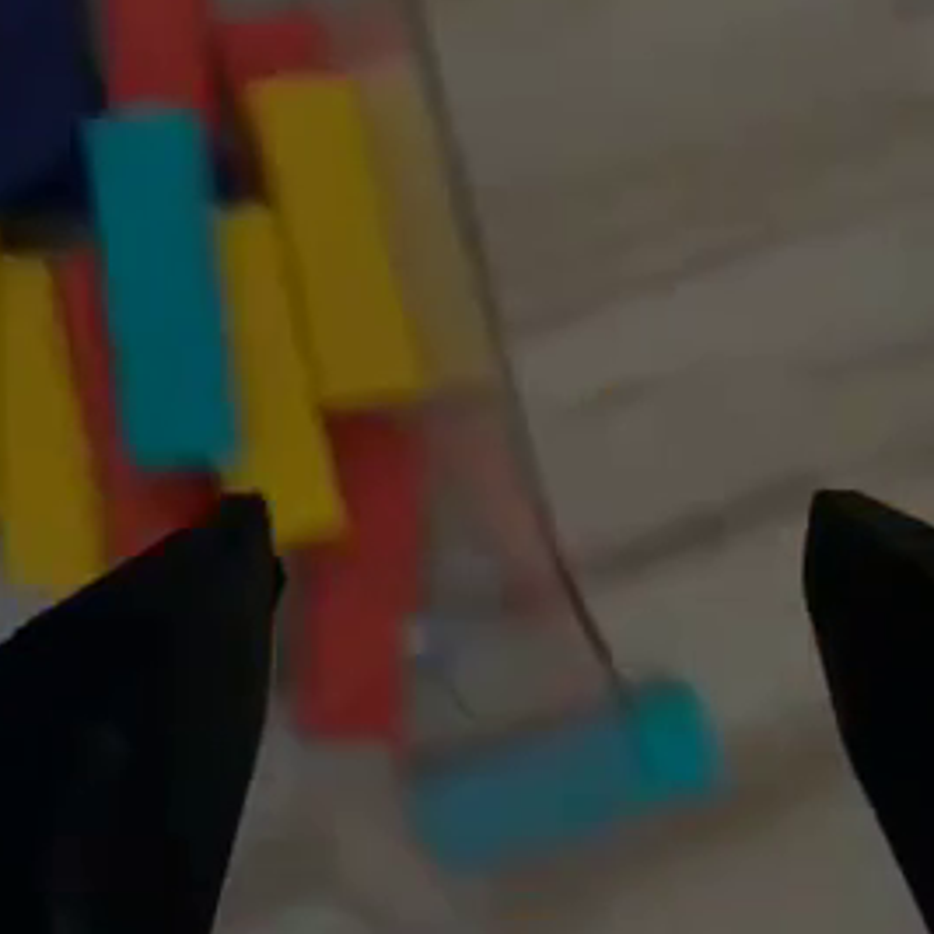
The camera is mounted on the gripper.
Input: How wide is the teal block at <145, 148> where the fingers would close on it (cm)?
Output: 2.4 cm
Input: How much length does the teal block at <145, 148> have (cm)?
Output: 7.8 cm
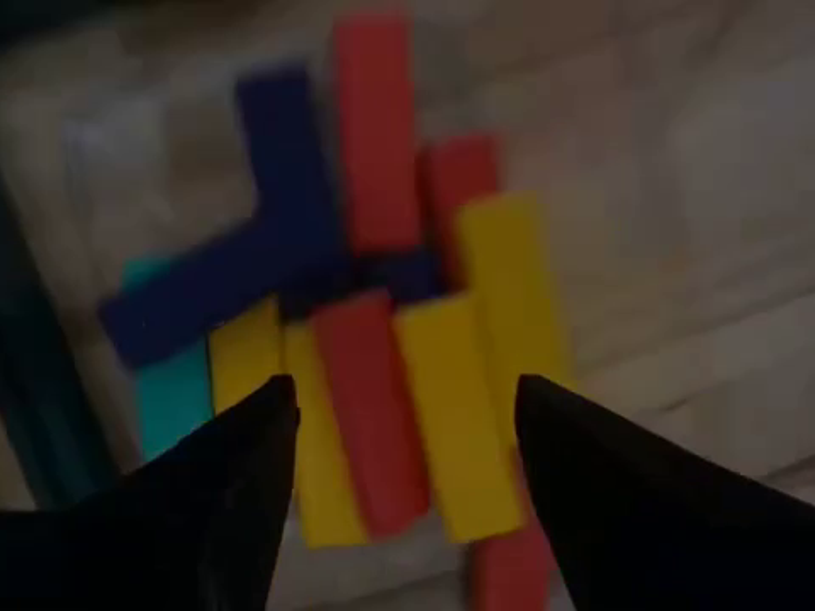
Input: How wide is the long red block at <354, 328> where the fingers would close on it (cm)?
Output: 2.3 cm
Input: How much length does the long red block at <354, 328> have (cm)?
Output: 7.6 cm
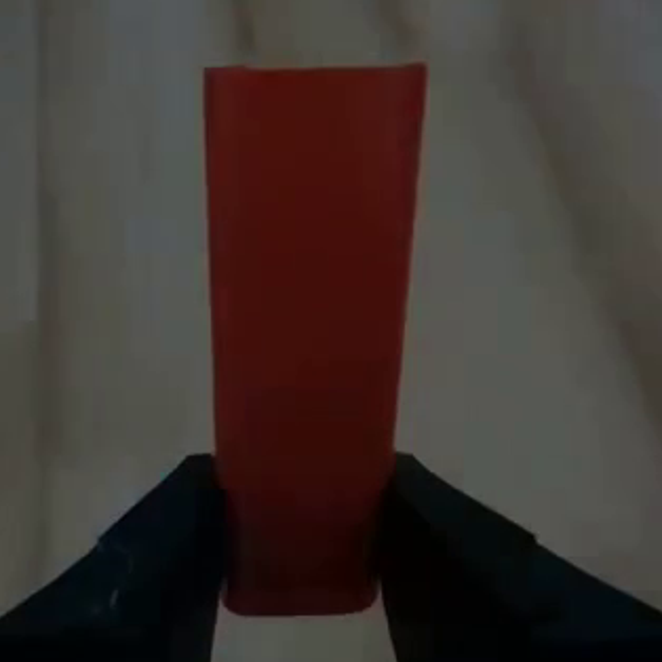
Input: How wide is the red block at <308, 129> where the fingers would close on it (cm)?
Output: 2.3 cm
Input: How much length does the red block at <308, 129> have (cm)?
Output: 7.2 cm
